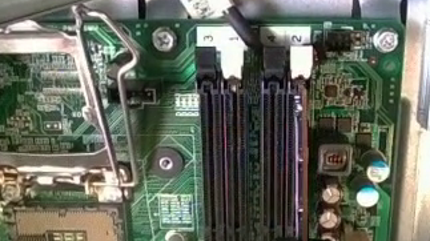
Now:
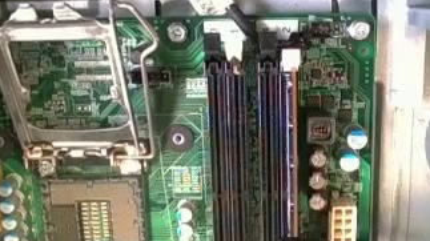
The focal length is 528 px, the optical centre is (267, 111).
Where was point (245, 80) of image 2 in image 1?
[246, 98]
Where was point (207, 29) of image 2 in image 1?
[200, 38]
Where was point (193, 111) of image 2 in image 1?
[183, 131]
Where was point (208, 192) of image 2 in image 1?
[200, 223]
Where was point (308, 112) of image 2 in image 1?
[320, 137]
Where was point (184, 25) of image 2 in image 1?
[172, 31]
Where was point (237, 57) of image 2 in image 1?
[236, 76]
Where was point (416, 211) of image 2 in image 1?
out of view
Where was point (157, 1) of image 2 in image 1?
out of view
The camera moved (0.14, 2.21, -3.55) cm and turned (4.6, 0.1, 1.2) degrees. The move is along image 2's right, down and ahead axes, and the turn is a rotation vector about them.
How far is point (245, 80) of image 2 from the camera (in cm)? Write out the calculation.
Match in image 1: (246, 98)
Lens distortion: small
With the camera's turn undone = (246, 98) rotated by (-4.6, -0.1, -1.2) degrees = (245, 141)
Disparity in y = 141 - 80 = 61 px
Pixels from centre = 141 - 111 = 30 px
Depth = (focal length × move down - pixels from centre × move ahead) / disparity = (528 × 2.21 - 30 × (-3.55)) / 61 = (1166.88 - (-106.5)) / 61 = 1273.38 / 61 = 20.9 cm
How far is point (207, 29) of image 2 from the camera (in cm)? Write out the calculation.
Match in image 1: (200, 38)
Lens distortion: small
With the camera's turn undone = (200, 38) rotated by (-4.6, -0.1, -1.2) degrees = (199, 82)
Disparity in y = 82 - 29 = 53 px
Pixels from centre = 82 - 111 = -29 px
Depth = (focal length × move down - pixels from centre × move ahead) / disparity = (528 × 2.21 - (-29) × (-3.55)) / 53 = (1166.88 - 102.95) / 53 = 1063.93 / 53 = 20.1 cm
